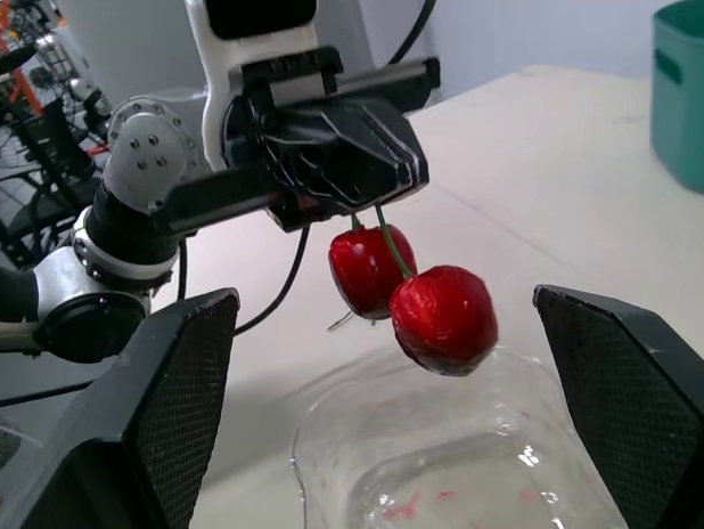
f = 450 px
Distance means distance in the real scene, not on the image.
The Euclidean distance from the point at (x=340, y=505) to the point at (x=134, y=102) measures 267 millimetres.
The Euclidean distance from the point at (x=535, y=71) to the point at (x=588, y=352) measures 861 millimetres.
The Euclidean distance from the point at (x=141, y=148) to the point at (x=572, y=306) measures 225 millimetres.
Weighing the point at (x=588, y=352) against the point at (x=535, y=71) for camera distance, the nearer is the point at (x=588, y=352).
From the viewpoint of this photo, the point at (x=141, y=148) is 234 millimetres away.
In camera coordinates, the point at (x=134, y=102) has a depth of 234 millimetres.
